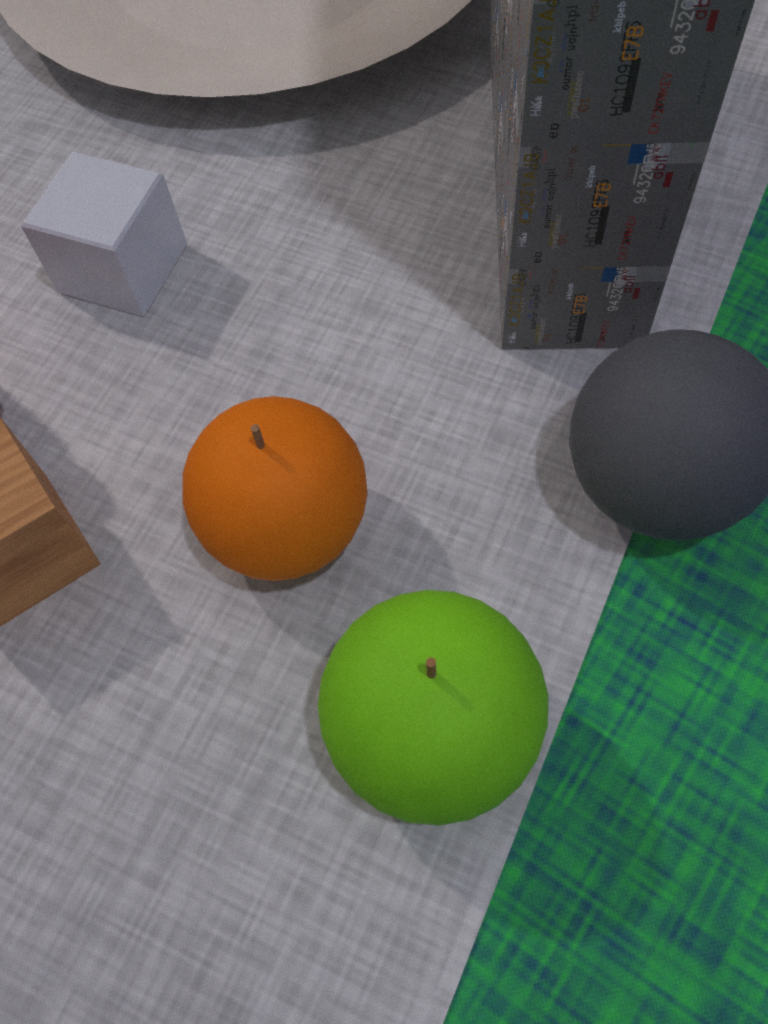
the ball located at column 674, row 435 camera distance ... 27 centimetres.
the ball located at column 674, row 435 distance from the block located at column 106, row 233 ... 21 centimetres.
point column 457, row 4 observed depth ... 42 centimetres.
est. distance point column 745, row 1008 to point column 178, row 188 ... 37 centimetres.
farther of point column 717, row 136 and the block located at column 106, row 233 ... Point column 717, row 136.
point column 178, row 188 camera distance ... 41 centimetres.
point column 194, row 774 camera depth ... 30 centimetres.
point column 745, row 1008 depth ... 26 centimetres.
